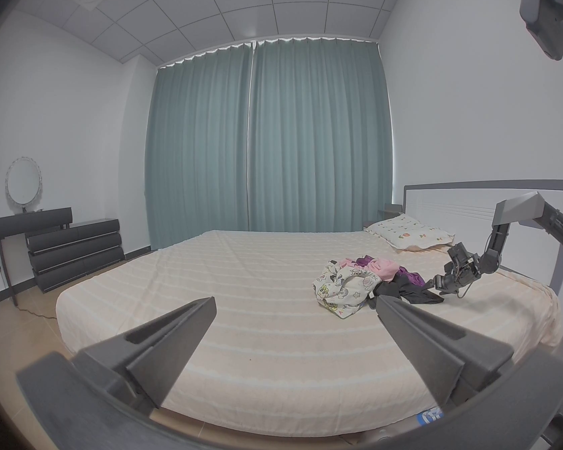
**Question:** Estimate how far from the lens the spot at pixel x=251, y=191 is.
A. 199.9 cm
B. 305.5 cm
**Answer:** A.

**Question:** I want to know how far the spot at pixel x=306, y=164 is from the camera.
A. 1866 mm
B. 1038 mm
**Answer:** A.

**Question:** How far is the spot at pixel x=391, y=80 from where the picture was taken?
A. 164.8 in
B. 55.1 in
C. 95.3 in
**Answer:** B.

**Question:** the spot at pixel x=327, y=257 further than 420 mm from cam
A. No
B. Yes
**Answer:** B.

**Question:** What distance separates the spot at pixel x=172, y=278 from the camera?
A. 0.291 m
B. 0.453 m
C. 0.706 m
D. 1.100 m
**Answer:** C.

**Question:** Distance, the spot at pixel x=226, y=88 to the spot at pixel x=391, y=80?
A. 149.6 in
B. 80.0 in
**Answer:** B.

